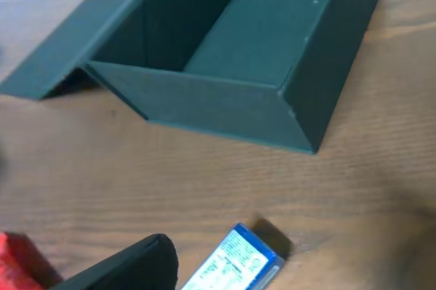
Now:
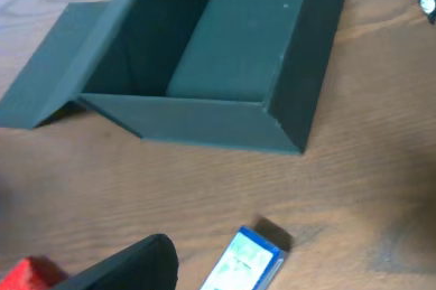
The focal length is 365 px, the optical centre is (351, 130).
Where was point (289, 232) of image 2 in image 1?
[290, 237]
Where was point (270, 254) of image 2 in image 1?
[265, 259]
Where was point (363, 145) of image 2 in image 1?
[383, 150]
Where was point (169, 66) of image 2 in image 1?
[187, 50]
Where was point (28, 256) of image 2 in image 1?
[6, 232]
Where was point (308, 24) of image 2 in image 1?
[338, 13]
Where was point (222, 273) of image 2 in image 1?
[208, 274]
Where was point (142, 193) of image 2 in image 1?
[138, 177]
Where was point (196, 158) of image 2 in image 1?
[200, 146]
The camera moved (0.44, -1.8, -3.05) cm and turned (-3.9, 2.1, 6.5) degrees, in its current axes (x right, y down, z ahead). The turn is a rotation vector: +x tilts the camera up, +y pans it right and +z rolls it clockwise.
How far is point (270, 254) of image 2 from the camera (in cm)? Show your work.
In image 1: (265, 259)
Lens distortion: small
Corrected for the turn = (265, 259) rotated by (3.9, -2.1, -6.5) degrees = (266, 242)
Shift in y = 242 − 254 = -12 px
Pixels from centre = 242 − 130 = 112 px
Depth = (focal length × move down − pixels from centre × move ahead) / shift = (365 × (-1.8) − 112 × (-3.05)) / (-12) = (-657 − (-341.6)) / (-12) = -315.4 / (-12) = 26.3 cm
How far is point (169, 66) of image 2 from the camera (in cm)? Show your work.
In image 1: (187, 50)
Lens distortion: small
Corrected for the turn = (187, 50) rotated by (3.9, -2.1, -6.5) degrees = (158, 43)
Shift in y = 43 − 66 = -23 px
Pixels from centre = 43 − 130 = -87 px
Depth = (focal length × move down − pixels from centre × move ahead) / shift = (365 × (-1.8) − (-87) × (-3.05)) / (-23) = (-657 − 265.35) / (-23) = -922.35 / (-23) = 40.1 cm
